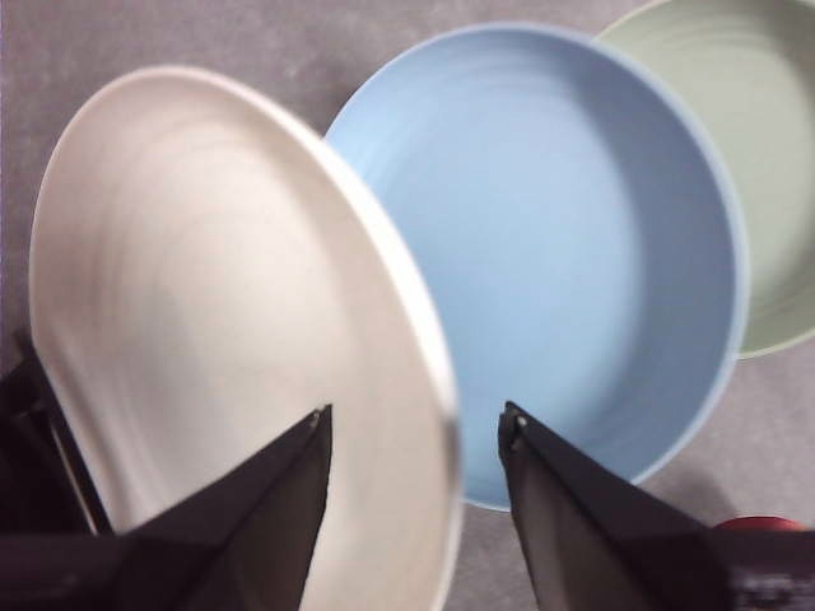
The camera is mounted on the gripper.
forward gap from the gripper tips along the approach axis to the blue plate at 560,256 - 0.124 m
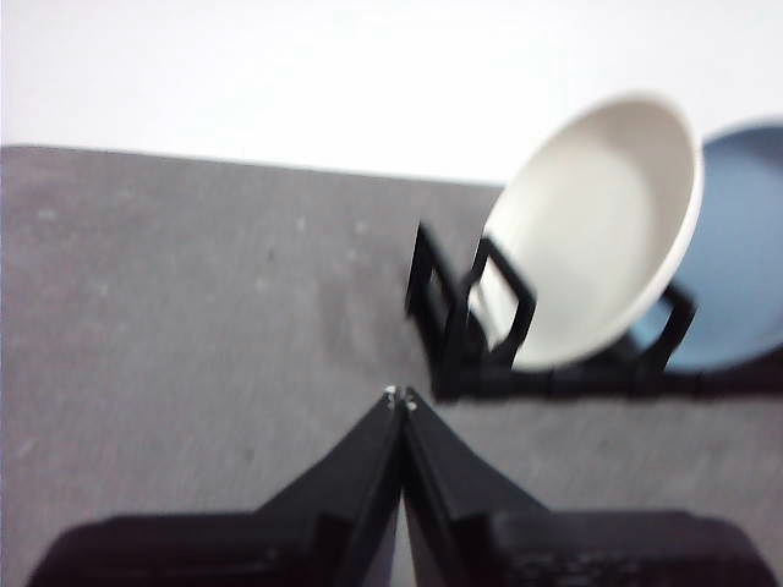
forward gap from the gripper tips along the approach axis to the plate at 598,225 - 0.285 m
